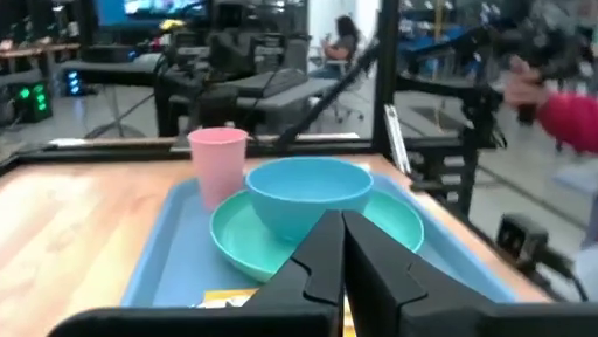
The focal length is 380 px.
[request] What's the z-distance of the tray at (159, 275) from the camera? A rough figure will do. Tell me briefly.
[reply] 41 cm or so.
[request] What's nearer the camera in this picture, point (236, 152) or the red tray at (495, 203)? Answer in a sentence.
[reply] No red tray in view, so I can't say.
